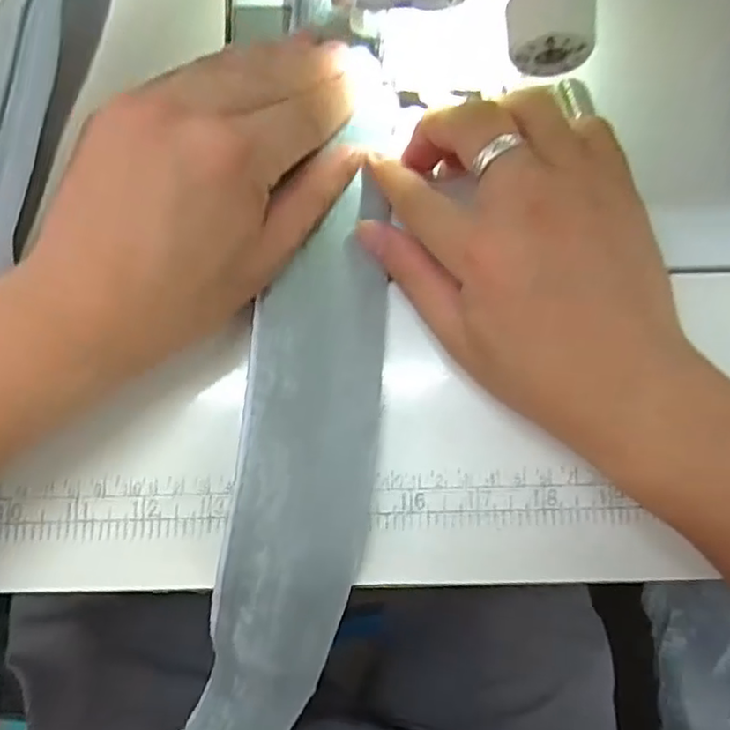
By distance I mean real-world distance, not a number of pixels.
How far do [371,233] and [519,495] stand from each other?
11.8 centimetres

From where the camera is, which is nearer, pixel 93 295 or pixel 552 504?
pixel 93 295

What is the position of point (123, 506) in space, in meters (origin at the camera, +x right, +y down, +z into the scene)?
(-0.094, 0.055, 0.252)

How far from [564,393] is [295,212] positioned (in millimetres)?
116

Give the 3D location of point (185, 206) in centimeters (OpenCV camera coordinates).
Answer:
(-5.5, -4.8, 20.1)

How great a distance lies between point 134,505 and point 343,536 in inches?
3.28

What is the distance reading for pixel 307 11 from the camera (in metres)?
0.269

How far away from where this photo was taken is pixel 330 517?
23.8 cm

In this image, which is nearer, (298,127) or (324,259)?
(298,127)

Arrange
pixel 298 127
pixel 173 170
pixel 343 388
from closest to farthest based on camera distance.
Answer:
pixel 173 170 < pixel 298 127 < pixel 343 388

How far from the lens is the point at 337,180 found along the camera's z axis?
0.252 m

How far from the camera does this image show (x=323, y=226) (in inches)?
10.25

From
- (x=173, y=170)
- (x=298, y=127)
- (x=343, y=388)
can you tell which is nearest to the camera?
(x=173, y=170)

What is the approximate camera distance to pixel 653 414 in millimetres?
207

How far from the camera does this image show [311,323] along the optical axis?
0.247 m

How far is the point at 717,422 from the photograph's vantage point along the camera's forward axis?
0.685 ft

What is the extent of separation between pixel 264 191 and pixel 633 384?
13.6 cm

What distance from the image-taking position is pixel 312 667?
0.270 meters

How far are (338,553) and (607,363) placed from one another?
11.7 cm

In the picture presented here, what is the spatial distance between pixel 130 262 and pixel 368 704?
32.3 cm

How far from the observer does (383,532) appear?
247 millimetres

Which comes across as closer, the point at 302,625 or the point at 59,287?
the point at 59,287

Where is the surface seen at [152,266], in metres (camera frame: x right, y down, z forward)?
(-0.066, -0.030, 0.204)
